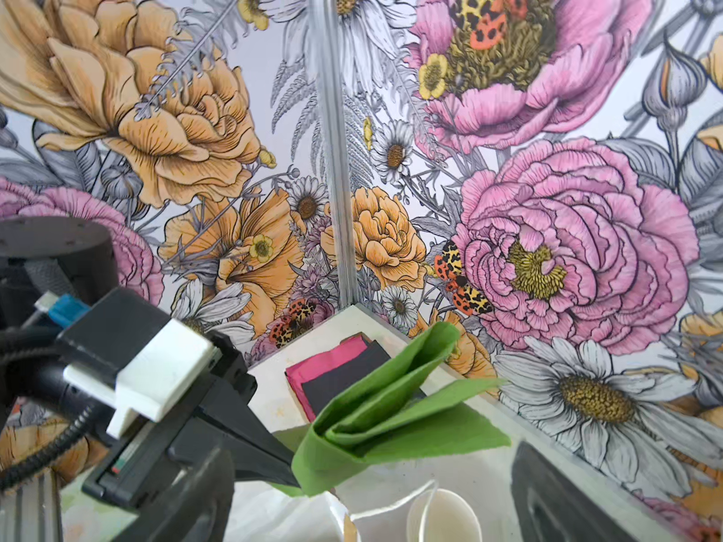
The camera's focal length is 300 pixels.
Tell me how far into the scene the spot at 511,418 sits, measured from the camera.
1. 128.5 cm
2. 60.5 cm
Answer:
2. 60.5 cm
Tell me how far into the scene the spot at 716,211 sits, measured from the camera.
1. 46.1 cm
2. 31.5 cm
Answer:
2. 31.5 cm
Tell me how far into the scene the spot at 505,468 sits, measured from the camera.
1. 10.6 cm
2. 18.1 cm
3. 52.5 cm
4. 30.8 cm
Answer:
3. 52.5 cm
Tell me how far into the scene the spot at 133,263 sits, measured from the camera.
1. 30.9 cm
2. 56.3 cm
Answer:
2. 56.3 cm
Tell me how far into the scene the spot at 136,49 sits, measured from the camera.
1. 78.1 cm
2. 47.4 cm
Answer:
2. 47.4 cm
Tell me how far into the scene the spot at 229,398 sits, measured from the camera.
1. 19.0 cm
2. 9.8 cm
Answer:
1. 19.0 cm
